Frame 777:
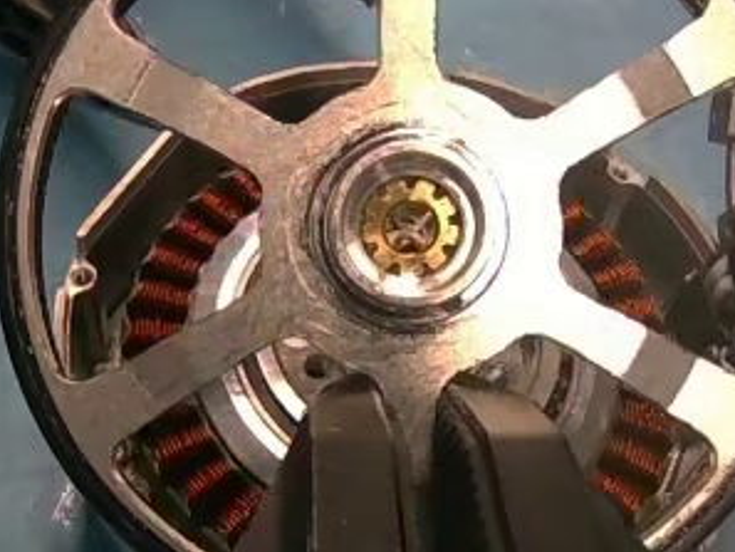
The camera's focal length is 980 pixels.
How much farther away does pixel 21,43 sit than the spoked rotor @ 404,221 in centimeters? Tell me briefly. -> Approximately 6.9 centimeters.
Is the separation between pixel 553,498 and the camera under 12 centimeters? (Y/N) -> Y
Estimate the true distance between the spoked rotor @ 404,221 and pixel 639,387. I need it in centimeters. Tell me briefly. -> roughly 2.8 centimeters
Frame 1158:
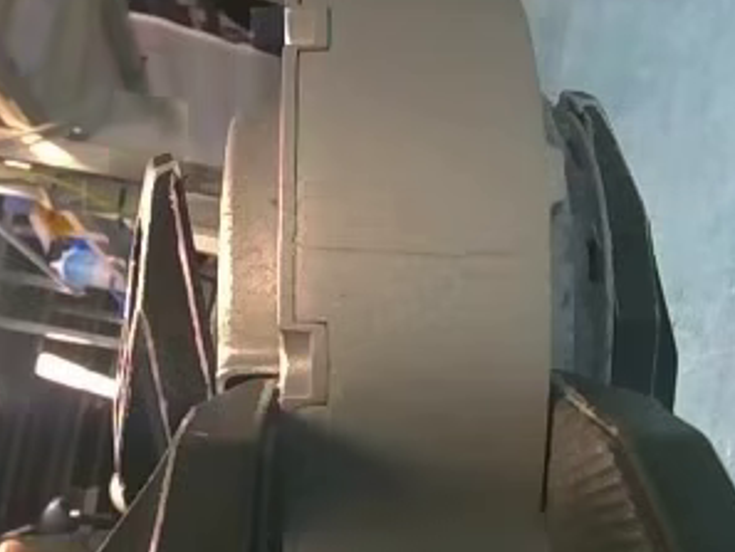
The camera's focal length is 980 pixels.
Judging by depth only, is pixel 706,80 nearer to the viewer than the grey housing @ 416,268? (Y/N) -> N
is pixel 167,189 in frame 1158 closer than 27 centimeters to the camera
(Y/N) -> Y
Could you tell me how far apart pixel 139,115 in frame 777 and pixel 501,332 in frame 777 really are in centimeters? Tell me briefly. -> ~4.2 centimeters
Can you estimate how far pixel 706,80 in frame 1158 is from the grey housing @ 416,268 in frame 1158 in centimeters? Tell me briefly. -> I'd say 27.4 centimeters.
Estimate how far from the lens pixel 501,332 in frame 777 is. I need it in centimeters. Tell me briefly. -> Looks like 9.7 centimeters.
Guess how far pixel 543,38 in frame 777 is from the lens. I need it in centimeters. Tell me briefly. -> I'd say 20.2 centimeters.
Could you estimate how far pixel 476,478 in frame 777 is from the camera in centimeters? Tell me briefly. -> Its depth is about 7.8 centimeters.
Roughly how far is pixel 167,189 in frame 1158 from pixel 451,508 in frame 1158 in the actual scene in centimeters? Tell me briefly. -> Best guess: 5.6 centimeters.
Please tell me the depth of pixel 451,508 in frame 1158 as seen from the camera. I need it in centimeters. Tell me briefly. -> I'd say 9.3 centimeters.
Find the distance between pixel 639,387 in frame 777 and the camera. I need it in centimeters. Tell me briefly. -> Pixel 639,387 in frame 777 sits about 9.8 centimeters away.
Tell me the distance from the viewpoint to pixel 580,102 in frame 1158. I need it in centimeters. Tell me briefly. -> The camera is 11.8 centimeters from pixel 580,102 in frame 1158.
